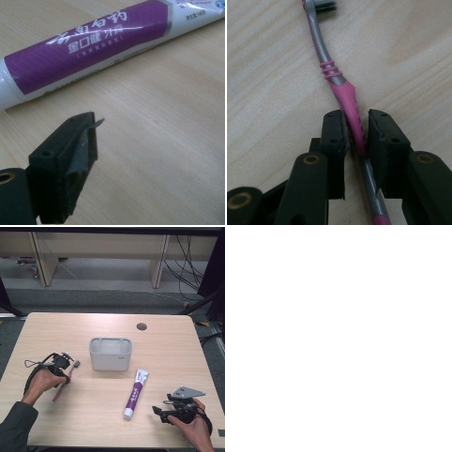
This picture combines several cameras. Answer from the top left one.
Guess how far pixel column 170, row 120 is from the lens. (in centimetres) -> 13.3 cm
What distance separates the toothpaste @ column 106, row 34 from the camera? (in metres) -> 0.145 m
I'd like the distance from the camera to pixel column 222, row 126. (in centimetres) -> 12.3 cm
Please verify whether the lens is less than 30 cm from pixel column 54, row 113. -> yes
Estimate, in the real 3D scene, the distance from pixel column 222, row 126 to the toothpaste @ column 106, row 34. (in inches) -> 3.6 in
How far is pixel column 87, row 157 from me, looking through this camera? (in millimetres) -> 85 mm
